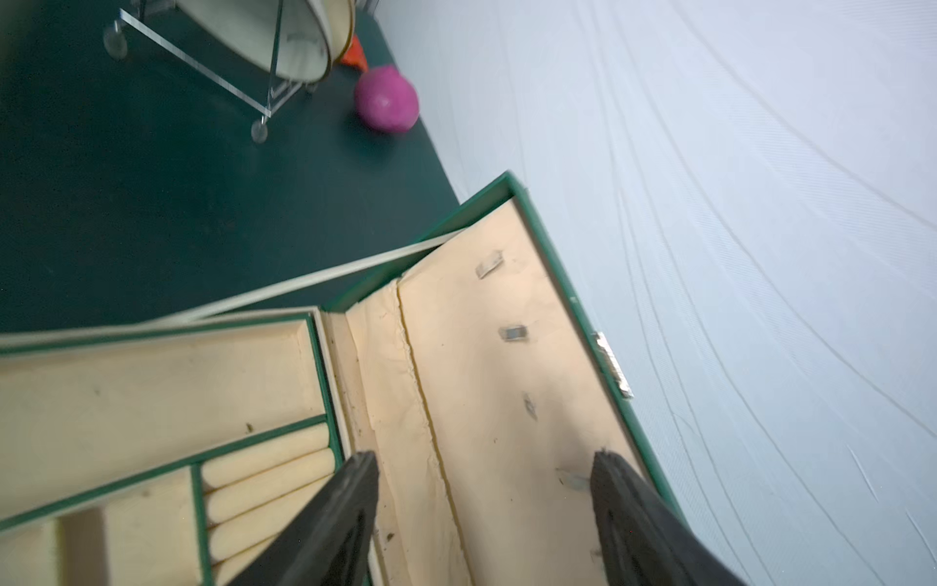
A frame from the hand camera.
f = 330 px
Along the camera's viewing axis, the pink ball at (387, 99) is 42.3 centimetres out.
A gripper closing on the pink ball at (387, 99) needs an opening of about 8.3 centimetres.
